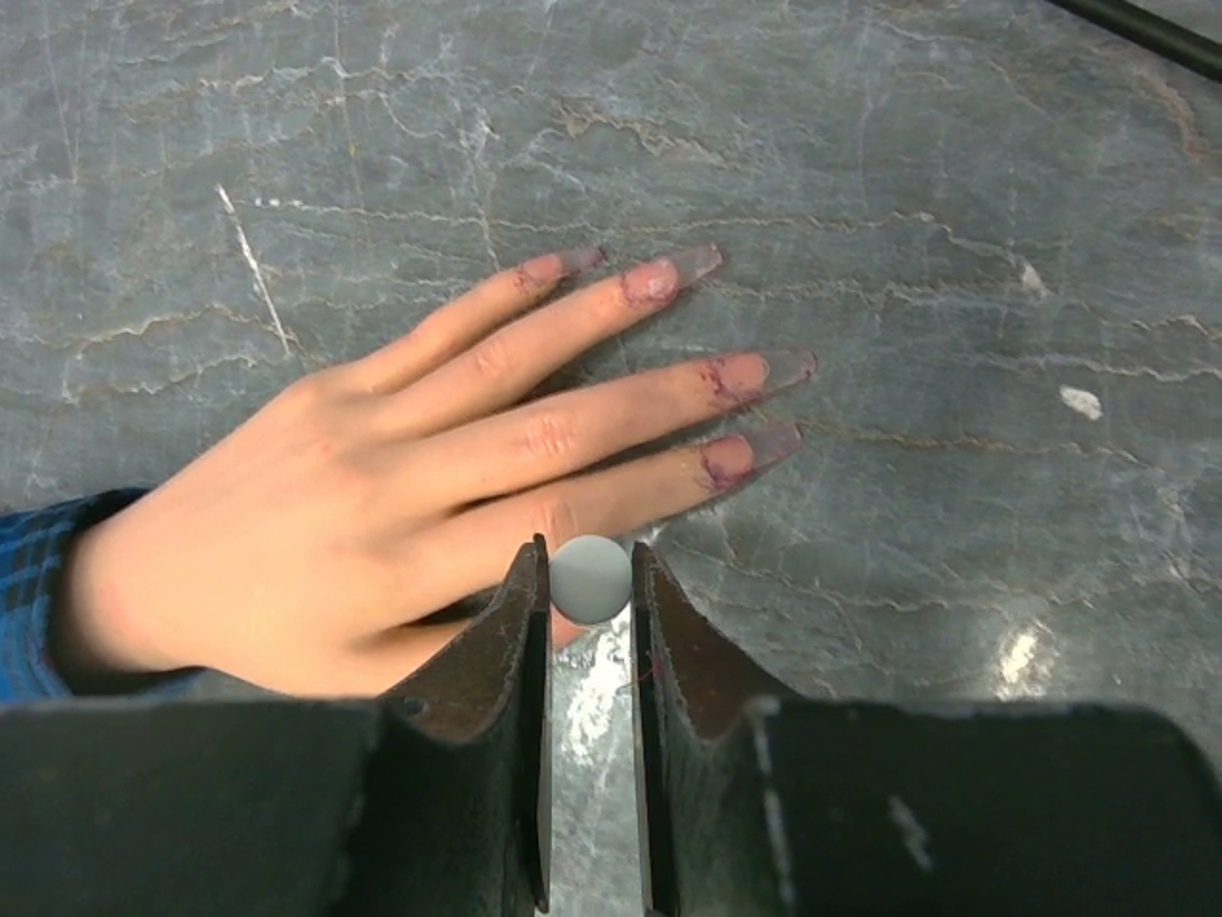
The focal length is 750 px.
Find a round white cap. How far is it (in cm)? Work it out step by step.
Pixel: (592, 577)
Endpoints: (590, 535), (590, 625)
Size in the image = 625 - 535 = 90 px
Physical size ≈ 1.6 cm
Distance from the camera = focal length · physical size / size in the image = 750 · 1.6 / 90 = 13.3 cm
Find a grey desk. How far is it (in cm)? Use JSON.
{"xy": [917, 172], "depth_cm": 16.2}
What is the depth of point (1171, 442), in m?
0.14
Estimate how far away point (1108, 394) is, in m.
0.15
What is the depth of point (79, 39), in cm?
27.5
